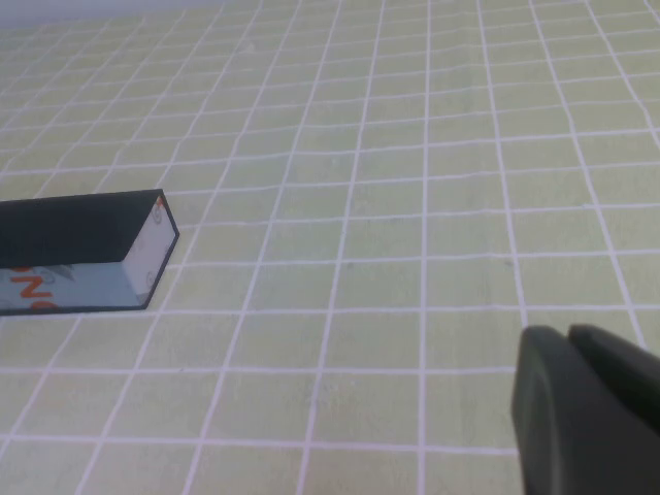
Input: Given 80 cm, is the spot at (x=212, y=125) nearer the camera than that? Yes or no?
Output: Yes
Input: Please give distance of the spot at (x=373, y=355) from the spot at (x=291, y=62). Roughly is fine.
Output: Around 38 cm
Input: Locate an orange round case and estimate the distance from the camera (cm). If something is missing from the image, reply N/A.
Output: N/A
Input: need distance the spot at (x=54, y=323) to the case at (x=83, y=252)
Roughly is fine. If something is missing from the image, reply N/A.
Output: Around 5 cm
